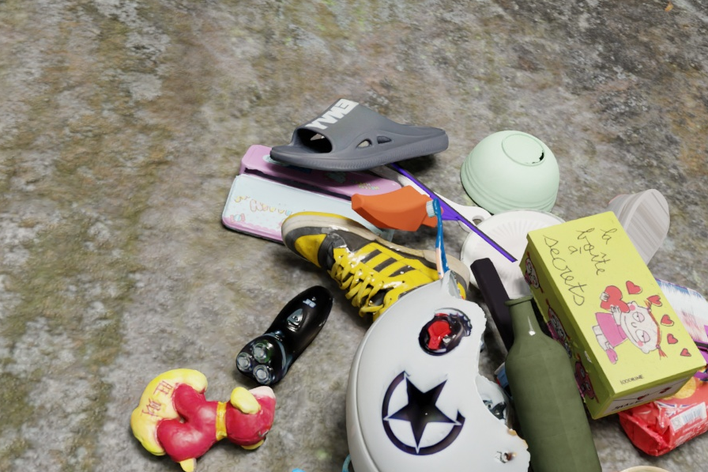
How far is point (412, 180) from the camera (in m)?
1.024
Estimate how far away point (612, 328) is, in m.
0.797
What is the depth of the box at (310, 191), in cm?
94.2
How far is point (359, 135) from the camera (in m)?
0.922
